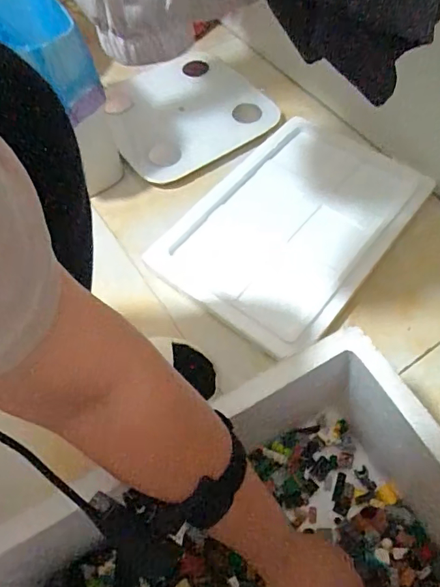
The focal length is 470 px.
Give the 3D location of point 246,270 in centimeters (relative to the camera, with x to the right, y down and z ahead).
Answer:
(3.9, -3.4, 69.0)

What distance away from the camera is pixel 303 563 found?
1.235ft

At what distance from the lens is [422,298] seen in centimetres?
66.4

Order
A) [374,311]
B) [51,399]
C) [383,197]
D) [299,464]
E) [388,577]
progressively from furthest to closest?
[383,197], [374,311], [299,464], [388,577], [51,399]

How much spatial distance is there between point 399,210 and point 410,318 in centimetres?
18.1

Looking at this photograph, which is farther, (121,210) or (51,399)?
(121,210)

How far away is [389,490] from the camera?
0.508 metres

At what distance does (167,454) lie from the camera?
29.9 cm

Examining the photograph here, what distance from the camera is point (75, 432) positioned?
28.8 centimetres

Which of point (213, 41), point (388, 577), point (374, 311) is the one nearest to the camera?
point (388, 577)

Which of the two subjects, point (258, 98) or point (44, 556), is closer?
point (44, 556)

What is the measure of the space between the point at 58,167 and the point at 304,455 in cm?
39.8

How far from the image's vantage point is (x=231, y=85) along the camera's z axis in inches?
34.59

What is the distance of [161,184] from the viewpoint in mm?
828

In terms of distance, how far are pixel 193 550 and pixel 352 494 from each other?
182 millimetres

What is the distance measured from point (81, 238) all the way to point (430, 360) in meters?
0.470

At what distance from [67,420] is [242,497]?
0.178m

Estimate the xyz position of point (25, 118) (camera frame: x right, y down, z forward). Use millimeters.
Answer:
(-127, -115, 316)

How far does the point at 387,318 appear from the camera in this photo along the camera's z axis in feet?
2.100

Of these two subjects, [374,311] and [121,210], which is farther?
[121,210]

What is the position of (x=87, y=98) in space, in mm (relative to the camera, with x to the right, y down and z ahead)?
(-183, -272, 662)

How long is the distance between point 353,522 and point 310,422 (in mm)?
114

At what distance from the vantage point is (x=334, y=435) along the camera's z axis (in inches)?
21.38
